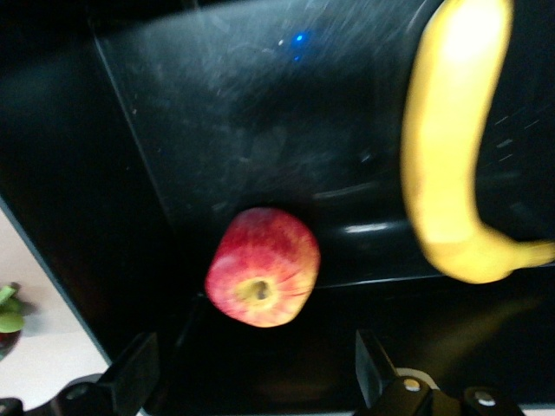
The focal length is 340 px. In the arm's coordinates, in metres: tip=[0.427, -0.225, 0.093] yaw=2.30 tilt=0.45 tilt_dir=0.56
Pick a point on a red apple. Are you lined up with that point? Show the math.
Red apple: at (264, 268)
Where the gripper would land: (266, 287)
Offset right in the picture ~ -0.001 m
Offset up in the picture ~ 0.014 m
Picture right, in the arm's axes = (cos(yaw), sin(yaw)) = (cos(2.30), sin(2.30)) = (-0.666, 0.746)
Picture up, in the arm's axes = (-sin(yaw), cos(yaw)) = (-0.746, -0.666)
Move = offset right * picture right + offset up * picture up = -0.001 * (-0.666, 0.746) + 0.014 * (-0.746, -0.666) = (-0.010, -0.010) m
Goal = tip + move = (0.427, -0.225) + (-0.010, -0.010) = (0.417, -0.235) m
Length of the move = sqrt((-0.010)**2 + (-0.010)**2) = 0.014 m
Lined up (within 0.02 m)? 0.014 < 0.02, so yes
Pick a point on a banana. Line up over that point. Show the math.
Banana: at (451, 147)
Where the gripper would land: (266, 287)
Offset right in the picture ~ 0.097 m
Offset up in the picture ~ 0.076 m
Picture right, in the arm's axes = (cos(yaw), sin(yaw)) = (cos(2.30), sin(2.30)) = (-0.666, 0.746)
Picture up, in the arm's axes = (-sin(yaw), cos(yaw)) = (-0.746, -0.666)
Move = offset right * picture right + offset up * picture up = 0.097 * (-0.666, 0.746) + 0.076 * (-0.746, -0.666) = (-0.121, 0.022) m
Goal = tip + move = (0.427, -0.225) + (-0.121, 0.022) = (0.306, -0.203) m
Length of the move = sqrt((-0.121)**2 + 0.022**2) = 0.123 m
Lined up before moving (within 0.02 m)? 0.123 >= 0.02, so no
